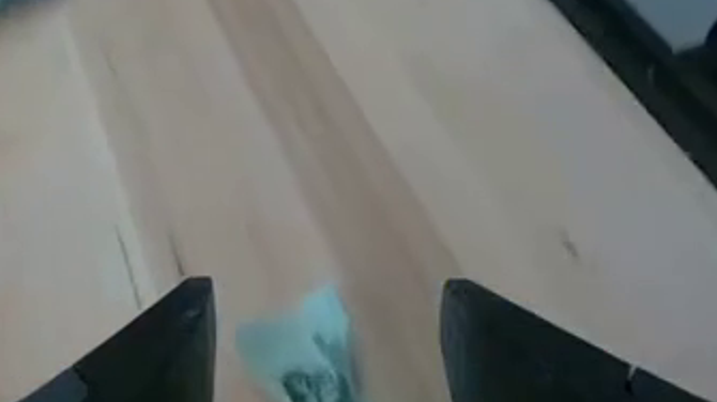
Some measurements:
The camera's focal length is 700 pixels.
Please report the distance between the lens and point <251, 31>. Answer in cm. Its depth is about 21.0 centimetres.
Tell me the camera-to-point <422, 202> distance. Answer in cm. 18.0 centimetres.
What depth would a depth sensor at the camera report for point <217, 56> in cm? About 20.4 centimetres.
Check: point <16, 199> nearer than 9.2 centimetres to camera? no
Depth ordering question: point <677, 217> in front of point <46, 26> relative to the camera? yes
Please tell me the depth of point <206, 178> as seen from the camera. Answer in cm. 18.2 centimetres or so.
